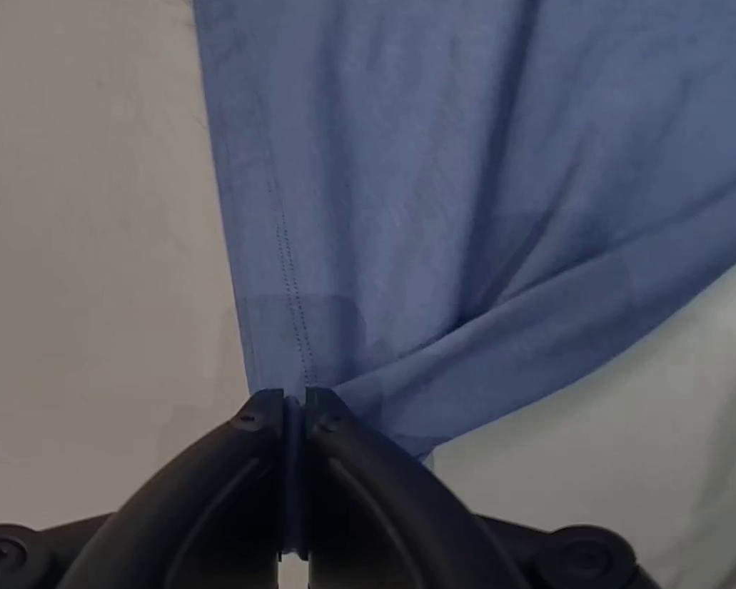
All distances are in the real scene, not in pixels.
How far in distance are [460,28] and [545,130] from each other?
7.6 centimetres

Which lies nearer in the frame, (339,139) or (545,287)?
(545,287)

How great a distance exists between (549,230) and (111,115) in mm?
245

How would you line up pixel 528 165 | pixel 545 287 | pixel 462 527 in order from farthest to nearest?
pixel 528 165
pixel 545 287
pixel 462 527

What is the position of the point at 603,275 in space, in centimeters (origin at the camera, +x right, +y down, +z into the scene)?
(9.3, -0.4, 14.5)

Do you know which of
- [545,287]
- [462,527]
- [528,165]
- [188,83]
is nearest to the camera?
[462,527]

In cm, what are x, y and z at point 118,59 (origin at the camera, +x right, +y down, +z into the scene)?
(-17.0, -15.9, 20.9)

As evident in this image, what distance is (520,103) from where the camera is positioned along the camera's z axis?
0.567ft

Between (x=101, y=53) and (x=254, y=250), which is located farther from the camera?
(x=101, y=53)

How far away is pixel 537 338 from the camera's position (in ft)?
0.470

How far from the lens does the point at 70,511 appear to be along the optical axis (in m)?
0.137

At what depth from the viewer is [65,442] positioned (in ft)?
0.477

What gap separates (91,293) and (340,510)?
0.157 metres

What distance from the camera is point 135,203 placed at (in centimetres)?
17.5

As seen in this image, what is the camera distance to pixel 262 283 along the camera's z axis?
156 mm

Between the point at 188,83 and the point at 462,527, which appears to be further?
the point at 188,83

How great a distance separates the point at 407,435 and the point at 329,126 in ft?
0.443

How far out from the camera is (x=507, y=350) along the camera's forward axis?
0.143 meters

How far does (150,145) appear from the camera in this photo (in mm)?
185

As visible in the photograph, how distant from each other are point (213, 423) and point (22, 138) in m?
0.245

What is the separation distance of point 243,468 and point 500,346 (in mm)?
98

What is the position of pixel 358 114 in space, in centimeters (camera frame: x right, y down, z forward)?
(-0.3, -8.3, 17.7)

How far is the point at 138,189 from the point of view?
0.583 feet
